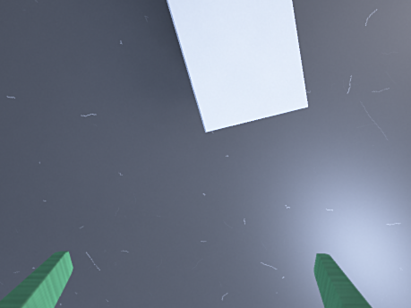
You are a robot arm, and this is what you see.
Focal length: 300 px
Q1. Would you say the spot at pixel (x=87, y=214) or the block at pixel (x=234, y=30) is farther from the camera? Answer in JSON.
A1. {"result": "spot at pixel (x=87, y=214)"}

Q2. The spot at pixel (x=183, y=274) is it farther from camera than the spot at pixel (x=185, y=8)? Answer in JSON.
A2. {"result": true}

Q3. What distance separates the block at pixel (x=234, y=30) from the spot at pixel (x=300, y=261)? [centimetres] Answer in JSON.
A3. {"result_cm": 24.2}

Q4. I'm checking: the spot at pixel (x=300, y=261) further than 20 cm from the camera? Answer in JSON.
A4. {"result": true}

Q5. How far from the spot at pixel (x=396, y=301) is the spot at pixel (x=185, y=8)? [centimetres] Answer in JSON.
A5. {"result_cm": 35.4}

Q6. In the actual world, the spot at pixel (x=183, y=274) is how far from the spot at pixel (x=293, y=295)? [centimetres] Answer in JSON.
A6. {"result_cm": 11.9}

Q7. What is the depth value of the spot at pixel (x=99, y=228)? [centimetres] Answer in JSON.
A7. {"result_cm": 30.1}

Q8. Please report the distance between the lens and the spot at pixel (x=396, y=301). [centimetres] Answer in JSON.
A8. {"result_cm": 31.2}

